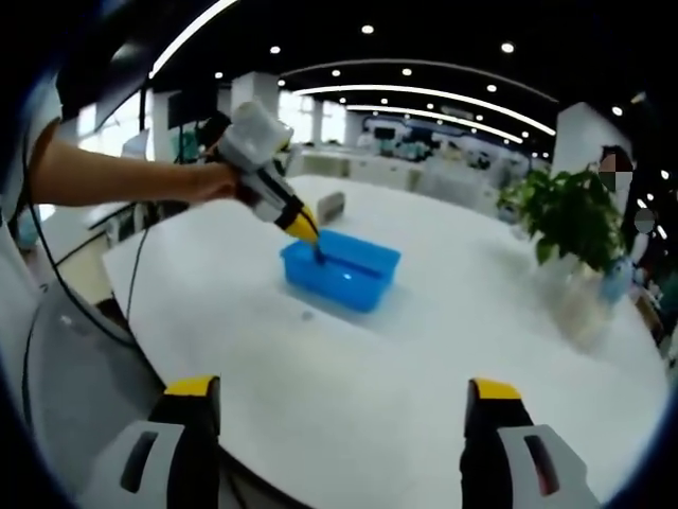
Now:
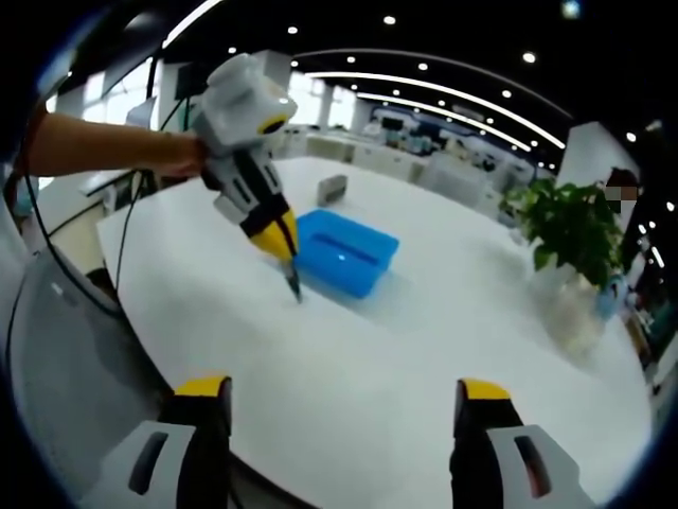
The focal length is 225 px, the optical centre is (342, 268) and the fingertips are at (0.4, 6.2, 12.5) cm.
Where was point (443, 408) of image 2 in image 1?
[453, 408]
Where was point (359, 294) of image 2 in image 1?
[365, 308]
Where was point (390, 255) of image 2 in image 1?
[393, 267]
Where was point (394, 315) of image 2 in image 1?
[400, 325]
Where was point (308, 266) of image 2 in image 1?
[313, 286]
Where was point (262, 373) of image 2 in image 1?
[271, 389]
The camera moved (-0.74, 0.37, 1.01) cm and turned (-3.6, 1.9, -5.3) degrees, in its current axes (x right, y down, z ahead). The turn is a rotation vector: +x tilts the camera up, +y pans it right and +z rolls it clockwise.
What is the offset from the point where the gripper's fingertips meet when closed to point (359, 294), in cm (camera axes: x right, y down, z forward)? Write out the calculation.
Match in image 1: (365, 308)
Lens distortion: small
Corrected for the turn = (365, 308) rotated by (3.6, -1.9, 5.3) degrees = (354, 295)
Shift in x = 354 - 359 = -5 px, too small to triangulate
Depth ≈ 31.3 cm
Right of the camera = (x - centre x) × depth / focal length = (359 - 342) × 31.3 / 225 = 2.4 cm
Down from the camera = (y - centre y) × depth / focal length = (294 - 268) × 31.3 / 225 = 3.6 cm
Offset = (right, down, depth) - fingertips = (2.4, 3.6, 31.3) - (0.4, 6.2, 12.5) = (2.0, -2.6, 18.8) cm
Would closing now pinch that exact spot? no
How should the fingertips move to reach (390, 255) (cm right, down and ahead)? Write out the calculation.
Match in image 1: (393, 267)
Lens distortion: small
Corrected for the turn = (393, 267) rotated by (3.6, -1.9, 5.3) degrees = (386, 257)
Shift in x = 386 - 390 = -4 px, too small to triangulate
Depth ≈ 32.6 cm
Right of the camera ≈ 7.1 cm
Down from the camera ≈ -2.0 cm
Offset = (right, down, depth) - fingertips = (7.1, -2.0, 32.6) - (0.4, 6.2, 12.5) = (6.7, -8.2, 20.1) cm
Would closing now pinch that exact spot? no
